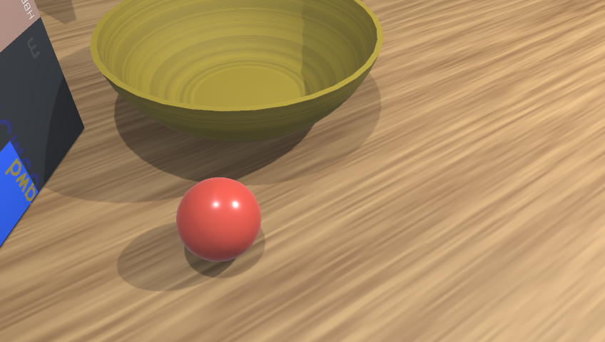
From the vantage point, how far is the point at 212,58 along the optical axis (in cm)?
29.7

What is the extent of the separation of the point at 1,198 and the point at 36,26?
0.08 m

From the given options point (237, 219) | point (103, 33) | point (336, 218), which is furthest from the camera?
point (103, 33)

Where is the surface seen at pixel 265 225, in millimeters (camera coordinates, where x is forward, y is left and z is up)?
(207, 17, -25)

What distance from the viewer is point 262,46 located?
30.4cm

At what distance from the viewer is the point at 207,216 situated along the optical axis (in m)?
0.17

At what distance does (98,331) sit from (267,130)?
10.5 centimetres

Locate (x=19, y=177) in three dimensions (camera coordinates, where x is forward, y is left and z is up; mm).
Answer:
(203, 126, -3)

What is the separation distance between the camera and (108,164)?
23.4cm

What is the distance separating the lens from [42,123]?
0.22 m

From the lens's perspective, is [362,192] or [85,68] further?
[85,68]

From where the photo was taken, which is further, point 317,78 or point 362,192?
point 317,78

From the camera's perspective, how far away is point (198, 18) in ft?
0.97

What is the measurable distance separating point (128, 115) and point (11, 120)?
73 mm

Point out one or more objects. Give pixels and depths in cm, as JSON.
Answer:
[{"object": "bowl", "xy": [237, 62], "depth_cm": 29.9}]

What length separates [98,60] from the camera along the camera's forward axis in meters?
0.22

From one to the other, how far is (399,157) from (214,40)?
0.478 ft

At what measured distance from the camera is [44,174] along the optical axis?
0.22 metres
